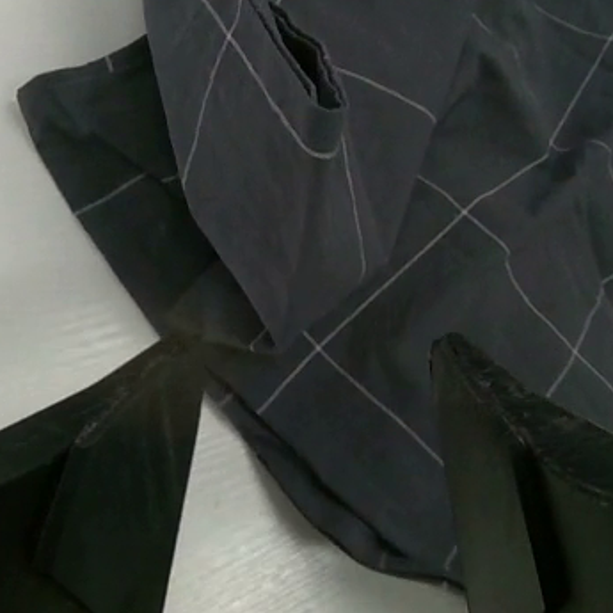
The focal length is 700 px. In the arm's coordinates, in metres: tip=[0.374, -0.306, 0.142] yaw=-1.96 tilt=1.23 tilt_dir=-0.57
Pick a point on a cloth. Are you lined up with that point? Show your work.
Cloth: at (375, 102)
Spot straight below the gripper: (181, 402)
Offset right in the picture ~ 0.067 m
Offset up in the picture ~ 0.126 m
Picture right, in the arm's axes = (cos(yaw), sin(yaw)) = (cos(-1.96), sin(-1.96)) = (-0.379, -0.925)
Picture up, in the arm's axes = (-sin(yaw), cos(yaw)) = (0.925, -0.379)
Move = offset right * picture right + offset up * picture up = 0.067 * (-0.379, -0.925) + 0.126 * (0.925, -0.379) = (0.091, -0.110) m
New position = tip + move = (0.374, -0.306) + (0.091, -0.110) = (0.465, -0.416) m
Length of the move = sqrt(0.091**2 + (-0.110)**2) = 0.143 m
Lined up (within 0.02 m)? 0.143 >= 0.02, so no
